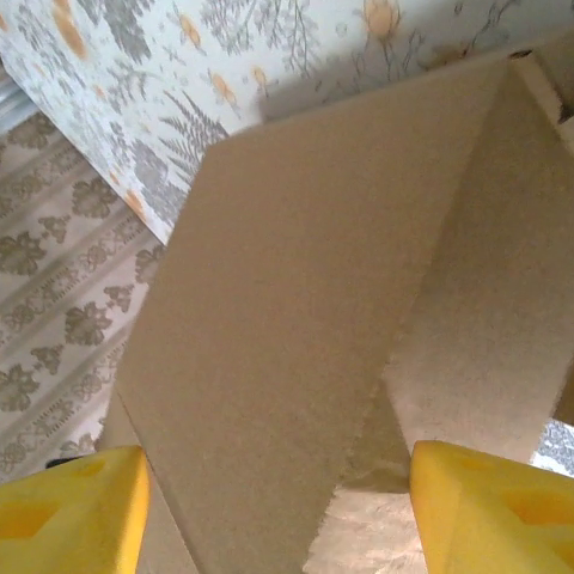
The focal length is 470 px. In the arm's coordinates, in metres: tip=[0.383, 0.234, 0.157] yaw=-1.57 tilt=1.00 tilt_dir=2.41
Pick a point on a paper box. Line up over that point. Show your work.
Paper box: at (422, 224)
Spot straight below the gripper: (322, 419)
Gap right in the picture ≈ -0.011 m, after correcting for the viewing angle (in raw pixels, the point is right of the landing spot)
Gap up in the picture ≈ 0.016 m
Picture right, in the arm's axes = (cos(yaw), sin(yaw)) = (cos(-1.57), sin(-1.57)) = (0.001, -1.000)
Picture up, in the arm's axes = (-sin(yaw), cos(yaw)) = (1.000, 0.001)
Move = gap right × picture right + gap up × picture up = -0.011 × (0.001, -1.000) + 0.016 × (1.000, 0.001) = (0.016, 0.011) m
Target = tip + move = (0.383, 0.234) + (0.016, 0.011) = (0.399, 0.245) m
Distance to move = √(0.016² + 0.011²) = 0.019 m
Already lined up (within 0.02 m)? 0.019 < 0.02, so yes
